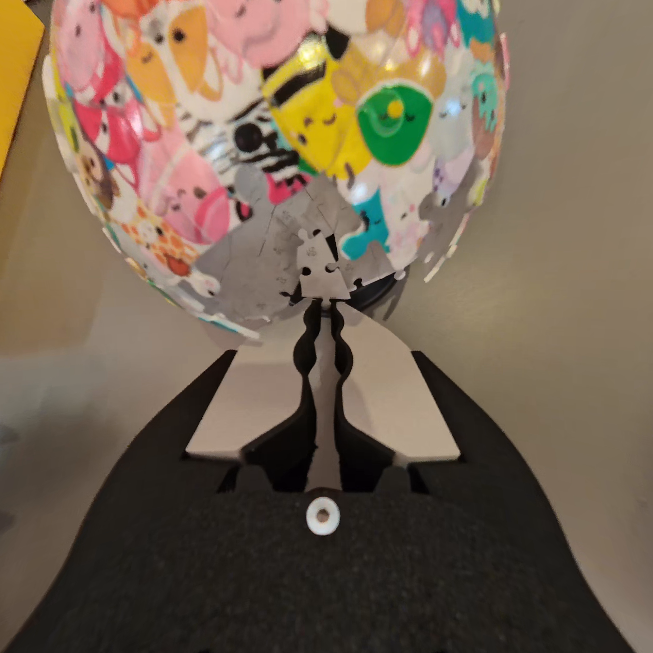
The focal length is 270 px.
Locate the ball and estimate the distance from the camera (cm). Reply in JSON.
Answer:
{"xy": [247, 106], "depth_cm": 4.1}

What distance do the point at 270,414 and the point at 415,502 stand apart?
0.127 feet

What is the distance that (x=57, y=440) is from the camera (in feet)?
0.629

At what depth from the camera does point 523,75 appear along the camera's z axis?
0.515 ft

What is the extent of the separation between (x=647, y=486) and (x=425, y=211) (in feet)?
0.584

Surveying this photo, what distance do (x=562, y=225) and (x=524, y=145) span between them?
0.051 metres

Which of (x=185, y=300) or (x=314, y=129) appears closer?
(x=314, y=129)

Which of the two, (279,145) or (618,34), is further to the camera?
(618,34)

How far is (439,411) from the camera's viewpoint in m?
0.073

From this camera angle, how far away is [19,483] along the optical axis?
0.194m

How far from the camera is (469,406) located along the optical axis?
7.5 cm

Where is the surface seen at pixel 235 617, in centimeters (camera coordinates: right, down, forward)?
(-1.3, 4.1, 3.8)

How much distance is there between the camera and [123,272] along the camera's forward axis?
195 millimetres

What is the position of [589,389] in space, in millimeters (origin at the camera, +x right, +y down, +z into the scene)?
(131, 32, 137)

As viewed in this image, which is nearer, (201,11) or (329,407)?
(201,11)

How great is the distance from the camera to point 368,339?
100 millimetres

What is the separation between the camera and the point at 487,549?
4.5cm

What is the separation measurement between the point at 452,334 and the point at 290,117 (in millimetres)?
138
